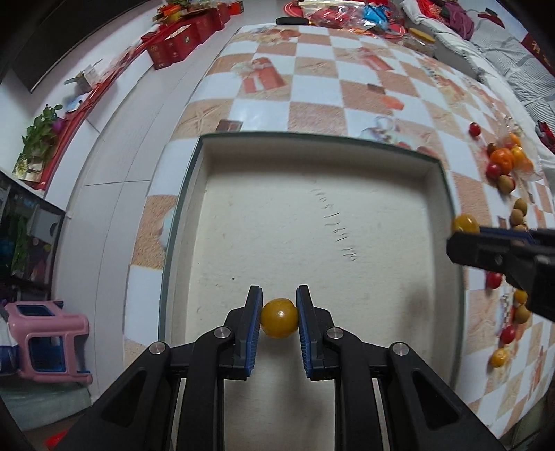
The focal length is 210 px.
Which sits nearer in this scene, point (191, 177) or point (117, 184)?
point (191, 177)

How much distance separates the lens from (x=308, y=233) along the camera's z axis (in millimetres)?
156

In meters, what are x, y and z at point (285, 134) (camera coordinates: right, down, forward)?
(0.004, -0.078, 0.150)

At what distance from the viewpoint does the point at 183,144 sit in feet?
0.611

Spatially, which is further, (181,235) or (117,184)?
(117,184)

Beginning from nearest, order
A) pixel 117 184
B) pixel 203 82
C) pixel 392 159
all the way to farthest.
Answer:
pixel 392 159 → pixel 203 82 → pixel 117 184

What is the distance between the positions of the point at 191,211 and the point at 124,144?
127.1 centimetres

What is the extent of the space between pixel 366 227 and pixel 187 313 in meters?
0.152

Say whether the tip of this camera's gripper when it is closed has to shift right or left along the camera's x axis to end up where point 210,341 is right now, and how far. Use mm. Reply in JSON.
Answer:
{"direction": "left", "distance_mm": 26}

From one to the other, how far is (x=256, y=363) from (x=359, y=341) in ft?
0.297

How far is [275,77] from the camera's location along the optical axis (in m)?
0.221

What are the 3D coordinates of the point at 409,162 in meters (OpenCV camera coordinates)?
(0.110, -0.063, 0.150)

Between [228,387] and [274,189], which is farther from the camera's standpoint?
[274,189]

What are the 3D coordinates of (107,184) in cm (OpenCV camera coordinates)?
(-93.4, -28.5, 85.9)

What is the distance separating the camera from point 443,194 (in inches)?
5.60

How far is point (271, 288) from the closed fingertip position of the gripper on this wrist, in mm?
17

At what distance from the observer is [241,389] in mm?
125

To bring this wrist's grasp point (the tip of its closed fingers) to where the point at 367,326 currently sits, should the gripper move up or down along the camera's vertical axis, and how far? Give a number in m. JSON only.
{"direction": "down", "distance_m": 0.030}

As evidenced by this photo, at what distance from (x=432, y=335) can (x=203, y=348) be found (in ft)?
0.561

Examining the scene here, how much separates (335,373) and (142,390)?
66 mm

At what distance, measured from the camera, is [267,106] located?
20.3cm

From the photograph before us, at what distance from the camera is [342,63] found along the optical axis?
0.235 metres

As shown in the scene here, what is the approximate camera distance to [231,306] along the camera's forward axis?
0.143m

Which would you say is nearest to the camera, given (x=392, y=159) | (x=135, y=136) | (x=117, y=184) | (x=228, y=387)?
(x=228, y=387)

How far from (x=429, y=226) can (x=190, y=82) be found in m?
1.542

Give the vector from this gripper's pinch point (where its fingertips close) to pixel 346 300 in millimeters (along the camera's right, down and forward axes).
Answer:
(47, 10, 11)

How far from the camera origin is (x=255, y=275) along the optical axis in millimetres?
149
